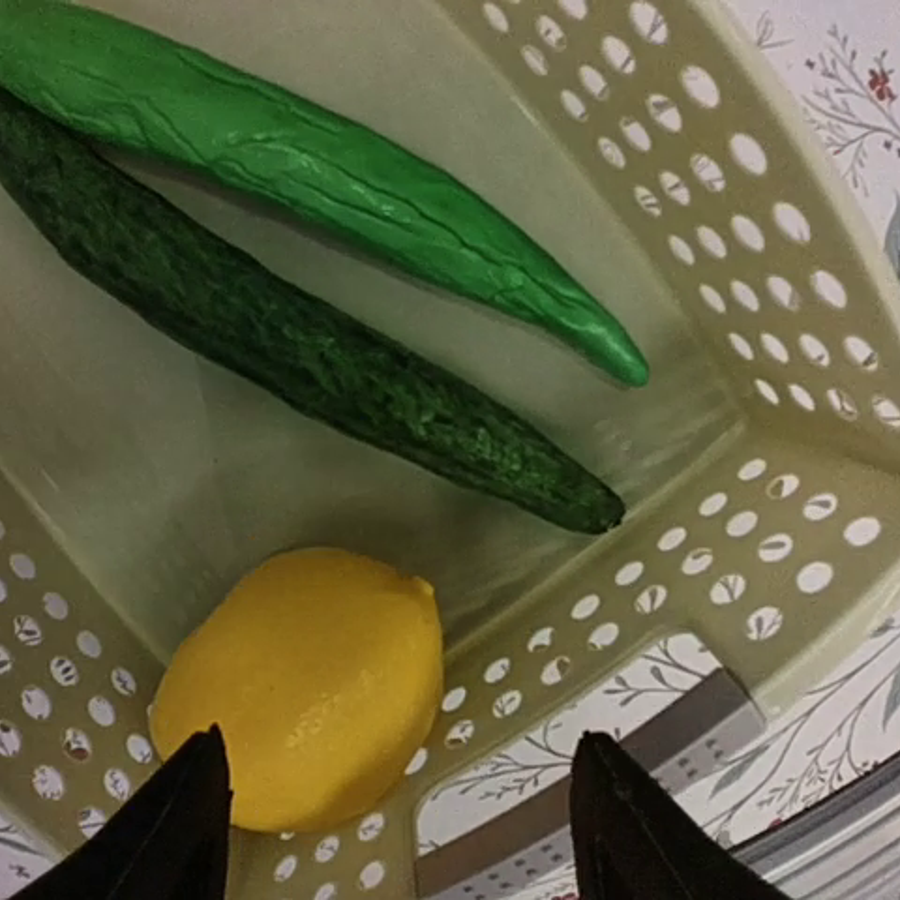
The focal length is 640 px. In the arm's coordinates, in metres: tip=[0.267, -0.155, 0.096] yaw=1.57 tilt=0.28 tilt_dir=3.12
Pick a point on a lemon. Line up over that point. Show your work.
Lemon: at (315, 666)
Spot straight below the gripper: (401, 647)
Gap right in the picture ~ -0.018 m
Gap up in the picture ~ -0.002 m
Picture right, in the arm's axes = (cos(yaw), sin(yaw)) = (cos(1.57), sin(1.57)) = (0.001, 1.000)
Picture up, in the arm's axes = (-sin(yaw), cos(yaw)) = (-1.000, 0.001)
Move = gap right * picture right + gap up * picture up = -0.018 * (0.001, 1.000) + (-0.002) * (-1.000, 0.001) = (0.002, -0.018) m
Goal = tip + move = (0.267, -0.155) + (0.002, -0.018) = (0.269, -0.173) m
Length of the move = sqrt(0.002**2 + (-0.018)**2) = 0.018 m
Lined up before moving (within 0.02 m)? 0.018 < 0.02, so yes
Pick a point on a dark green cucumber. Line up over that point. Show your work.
Dark green cucumber: at (194, 285)
Spot straight below the gripper: (401, 647)
Gap right in the picture ~ -0.047 m
Gap up in the picture ~ 0.080 m
Picture right, in the arm's axes = (cos(yaw), sin(yaw)) = (cos(1.57), sin(1.57)) = (0.001, 1.000)
Picture up, in the arm's axes = (-sin(yaw), cos(yaw)) = (-1.000, 0.001)
Move = gap right * picture right + gap up * picture up = -0.047 * (0.001, 1.000) + 0.080 * (-1.000, 0.001) = (-0.080, -0.047) m
Goal = tip + move = (0.267, -0.155) + (-0.080, -0.047) = (0.187, -0.202) m
Length of the move = sqrt((-0.080)**2 + (-0.047)**2) = 0.093 m
Lined up before moving (within 0.02 m)? 0.093 >= 0.02, so no
